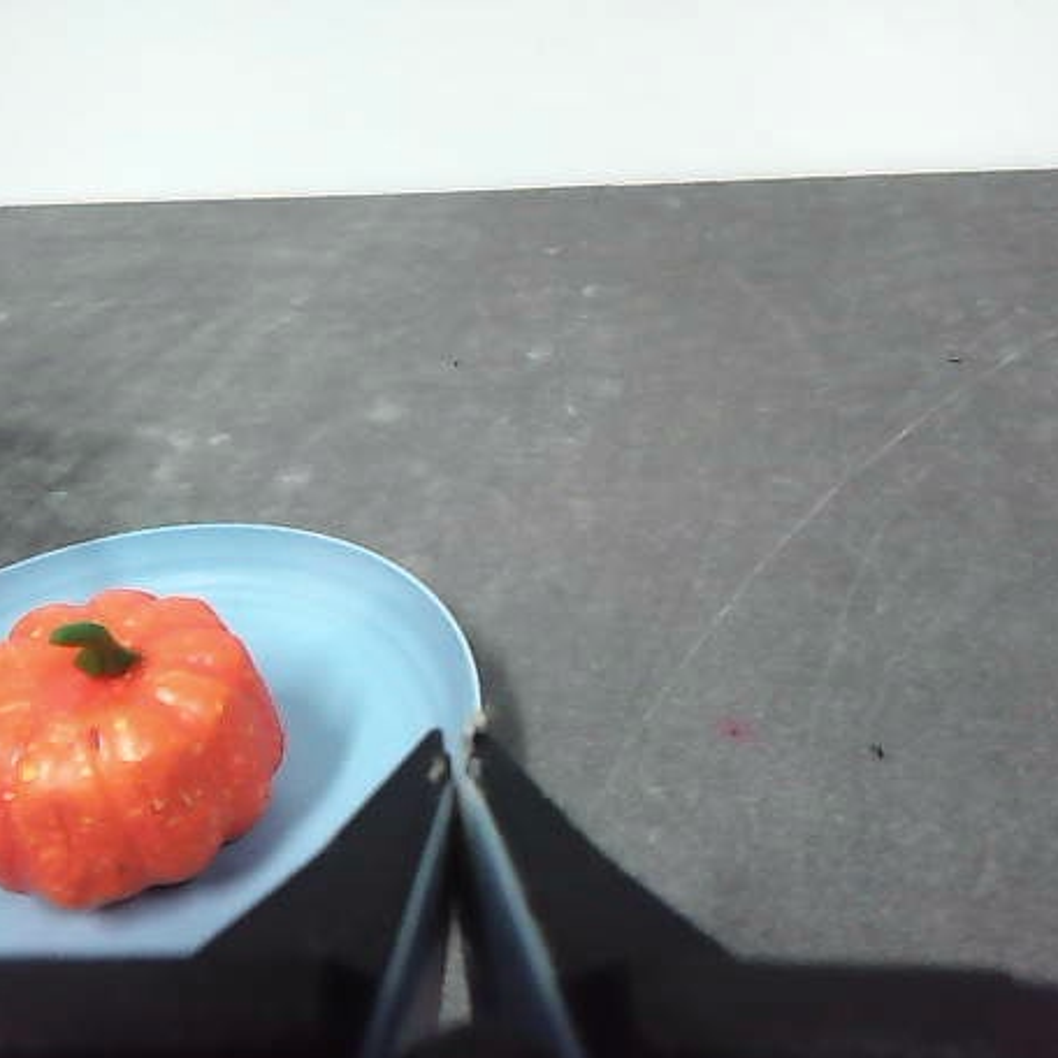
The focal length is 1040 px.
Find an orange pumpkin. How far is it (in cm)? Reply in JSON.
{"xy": [110, 741], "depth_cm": 23.2}
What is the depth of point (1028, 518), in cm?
35.9
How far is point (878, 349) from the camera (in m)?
0.474
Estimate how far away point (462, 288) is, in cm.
58.7
